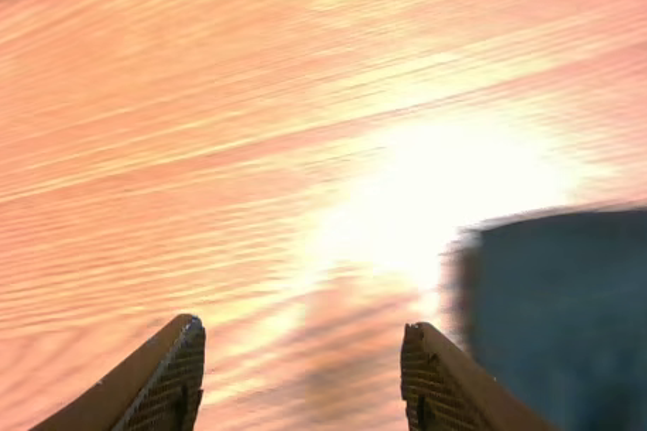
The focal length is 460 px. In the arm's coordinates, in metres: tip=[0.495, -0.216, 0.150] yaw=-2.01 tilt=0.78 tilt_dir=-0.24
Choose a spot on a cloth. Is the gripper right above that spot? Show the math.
Cloth: pixel (613, 304)
Where the gripper would land: (359, 328)
Error right in the picture ~ 0.121 m
Error up in the picture ~ 0.011 m
Picture right, in the arm's axes = (cos(yaw), sin(yaw)) = (cos(-2.01), sin(-2.01)) = (-0.425, -0.905)
Picture up, in the arm's axes = (-sin(yaw), cos(yaw)) = (0.905, -0.425)
Move = error right * picture right + error up * picture up = 0.121 * (-0.425, -0.905) + 0.011 * (0.905, -0.425) = (-0.041, -0.114) m
Target = tip + move = (0.495, -0.216) + (-0.041, -0.114) = (0.454, -0.330) m
Distance to move = sqrt((-0.041)**2 + (-0.114)**2) = 0.121 m
Lined up (within 0.02 m)? 0.121 >= 0.02, so no
